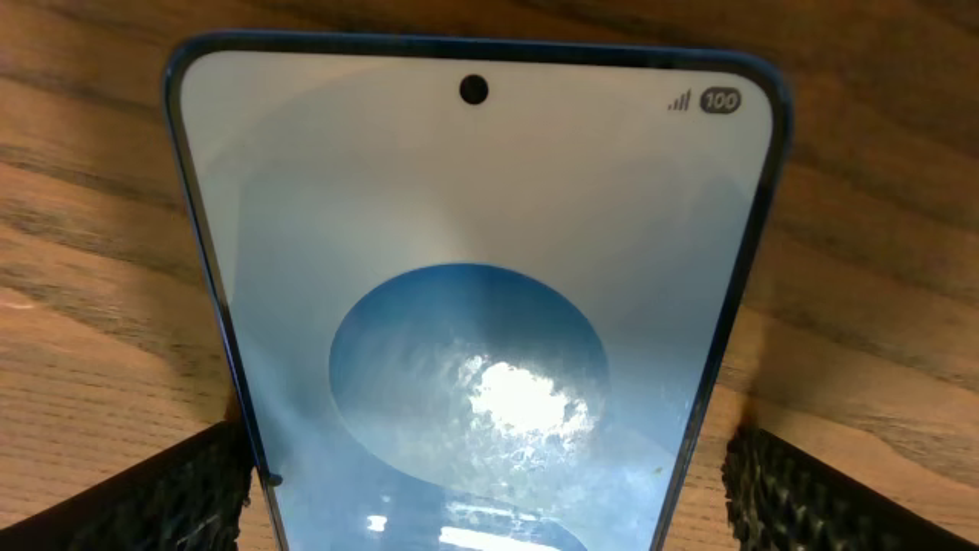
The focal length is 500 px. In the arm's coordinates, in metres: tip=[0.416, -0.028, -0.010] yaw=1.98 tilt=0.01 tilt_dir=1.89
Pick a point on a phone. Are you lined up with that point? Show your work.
Phone: pixel (481, 204)
Spot straight below the gripper: (488, 451)
Offset right in the picture ≈ -0.001 m
Offset up in the picture ≈ 0.051 m
Picture right, in the arm's axes = (cos(yaw), sin(yaw)) = (cos(1.98), sin(1.98)) = (-0.398, 0.917)
Picture up, in the arm's axes = (-sin(yaw), cos(yaw)) = (-0.917, -0.398)
Move = offset right · picture right + offset up · picture up = -0.001 · (-0.398, 0.917) + 0.051 · (-0.917, -0.398) = (-0.046, -0.021) m
New position = tip + move = (0.416, -0.028) + (-0.046, -0.021) = (0.370, -0.049) m
Length of the move = √((-0.046)² + (-0.021)²) = 0.051 m
Lined up (within 0.02 m)? 0.051 ≥ 0.02, so no
